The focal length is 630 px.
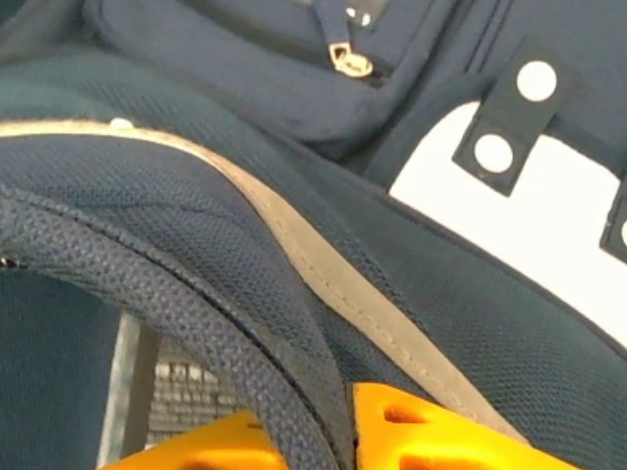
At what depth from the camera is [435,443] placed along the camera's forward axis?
0.242 ft

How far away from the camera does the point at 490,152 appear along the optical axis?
216 mm

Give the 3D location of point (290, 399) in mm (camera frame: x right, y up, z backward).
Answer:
(-2, -16, -62)

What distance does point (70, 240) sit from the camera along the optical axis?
0.208 feet

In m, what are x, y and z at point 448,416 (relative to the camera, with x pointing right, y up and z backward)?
(0.017, -0.023, -0.081)

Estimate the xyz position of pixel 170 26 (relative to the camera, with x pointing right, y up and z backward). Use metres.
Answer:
(-0.052, 0.075, -0.225)

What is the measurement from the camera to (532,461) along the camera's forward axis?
0.070 metres

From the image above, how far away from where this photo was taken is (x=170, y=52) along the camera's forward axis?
0.725 feet

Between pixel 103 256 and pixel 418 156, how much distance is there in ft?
0.542

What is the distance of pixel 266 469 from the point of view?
7.3cm

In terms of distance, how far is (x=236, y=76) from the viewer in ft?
0.729

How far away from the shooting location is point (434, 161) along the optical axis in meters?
0.215

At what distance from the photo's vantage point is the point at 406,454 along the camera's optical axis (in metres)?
0.073
